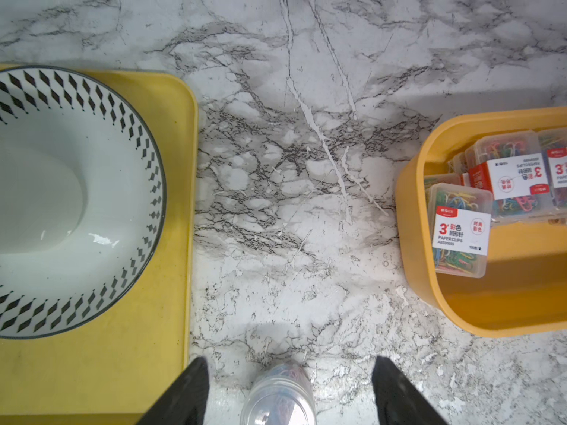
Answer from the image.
Considering the yellow tray near (556, 281) and the white cup near (24, 216), the one nearest the gripper tips turns out to be the white cup.
